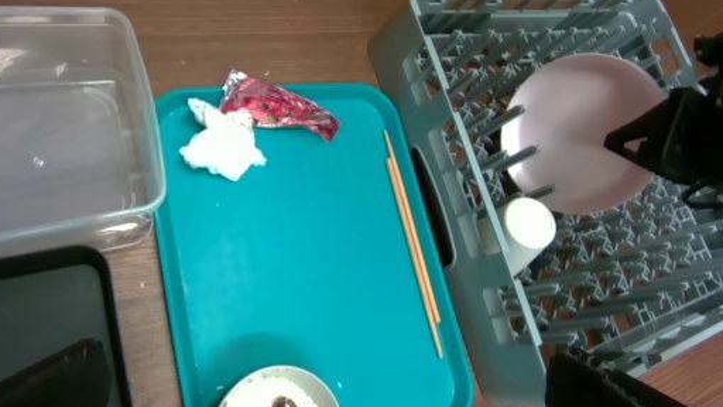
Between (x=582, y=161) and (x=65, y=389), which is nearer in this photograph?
(x=65, y=389)

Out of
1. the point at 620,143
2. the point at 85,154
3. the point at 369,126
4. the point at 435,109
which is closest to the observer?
the point at 85,154

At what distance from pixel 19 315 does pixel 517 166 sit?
1.820ft

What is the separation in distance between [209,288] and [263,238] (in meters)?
0.076

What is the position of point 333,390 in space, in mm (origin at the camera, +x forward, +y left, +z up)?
(467, 29, -191)

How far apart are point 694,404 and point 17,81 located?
3.086 ft

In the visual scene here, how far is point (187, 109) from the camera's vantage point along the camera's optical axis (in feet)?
1.582

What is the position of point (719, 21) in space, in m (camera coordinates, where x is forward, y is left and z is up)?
(0.853, -0.635, 0.323)

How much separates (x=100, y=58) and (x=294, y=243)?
0.263 m

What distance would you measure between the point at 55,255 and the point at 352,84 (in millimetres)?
368

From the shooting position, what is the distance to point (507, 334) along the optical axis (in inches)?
19.67

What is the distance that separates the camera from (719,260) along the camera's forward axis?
0.721 metres

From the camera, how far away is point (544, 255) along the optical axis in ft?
2.016

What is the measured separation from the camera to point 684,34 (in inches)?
35.55

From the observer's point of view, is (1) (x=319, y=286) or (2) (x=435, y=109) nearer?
(1) (x=319, y=286)

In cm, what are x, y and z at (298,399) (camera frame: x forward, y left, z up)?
(43.0, 6.0, -18.5)

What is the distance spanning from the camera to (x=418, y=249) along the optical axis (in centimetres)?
55.3

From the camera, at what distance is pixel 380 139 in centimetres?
57.9

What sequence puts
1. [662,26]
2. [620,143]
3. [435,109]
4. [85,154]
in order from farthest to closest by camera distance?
[662,26]
[435,109]
[620,143]
[85,154]

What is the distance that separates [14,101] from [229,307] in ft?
0.940

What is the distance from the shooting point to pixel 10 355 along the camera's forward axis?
36.0cm

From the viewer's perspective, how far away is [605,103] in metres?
0.547

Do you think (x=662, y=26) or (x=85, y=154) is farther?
(x=662, y=26)
